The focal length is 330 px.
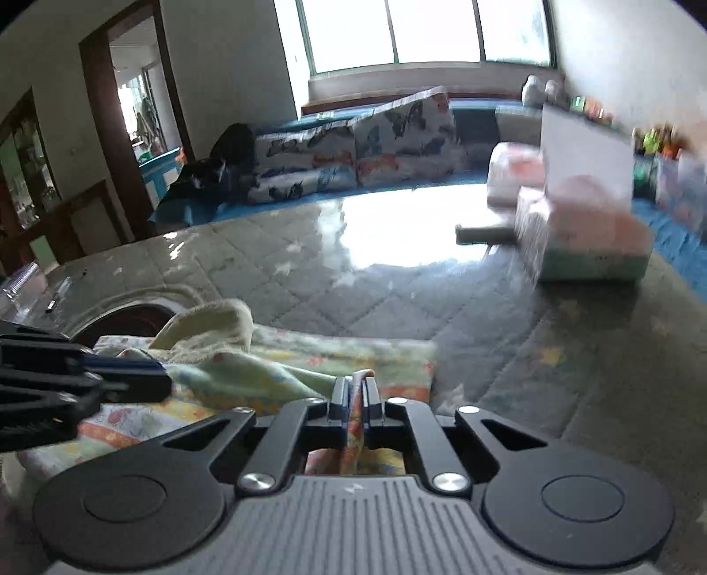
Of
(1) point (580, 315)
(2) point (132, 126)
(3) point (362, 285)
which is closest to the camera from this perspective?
(1) point (580, 315)

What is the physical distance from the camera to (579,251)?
21.6cm

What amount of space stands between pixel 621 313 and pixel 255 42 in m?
2.165

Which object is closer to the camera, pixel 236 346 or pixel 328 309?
pixel 236 346

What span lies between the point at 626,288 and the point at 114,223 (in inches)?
121.04

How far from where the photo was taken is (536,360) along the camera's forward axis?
0.606 feet

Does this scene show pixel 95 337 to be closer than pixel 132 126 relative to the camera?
Yes

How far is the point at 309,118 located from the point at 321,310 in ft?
6.022

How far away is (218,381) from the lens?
17.8 cm

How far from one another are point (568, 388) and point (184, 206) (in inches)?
59.66

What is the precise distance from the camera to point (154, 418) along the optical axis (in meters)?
0.166

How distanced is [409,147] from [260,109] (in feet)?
3.132

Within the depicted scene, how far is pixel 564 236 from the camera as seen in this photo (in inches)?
8.49

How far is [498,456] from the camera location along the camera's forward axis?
62 mm

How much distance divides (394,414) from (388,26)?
9.229 feet

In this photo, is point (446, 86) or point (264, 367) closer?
point (264, 367)

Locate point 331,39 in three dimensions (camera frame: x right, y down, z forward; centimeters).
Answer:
(-17.0, -209.6, 195.0)

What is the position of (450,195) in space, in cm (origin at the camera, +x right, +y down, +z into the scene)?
(13.5, -15.5, 42.6)

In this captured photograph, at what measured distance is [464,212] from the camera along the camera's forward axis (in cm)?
37.4

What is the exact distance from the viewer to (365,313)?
0.824 feet

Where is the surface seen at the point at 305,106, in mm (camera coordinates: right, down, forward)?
(-317, -1333, 1884)

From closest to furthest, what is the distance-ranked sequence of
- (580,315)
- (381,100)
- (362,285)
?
(580,315) → (362,285) → (381,100)

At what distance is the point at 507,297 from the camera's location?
23.8cm
